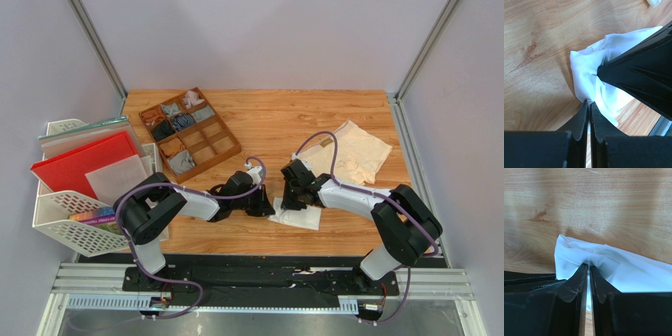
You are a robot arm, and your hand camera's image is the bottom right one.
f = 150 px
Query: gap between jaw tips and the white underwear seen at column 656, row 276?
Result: 2.5 in
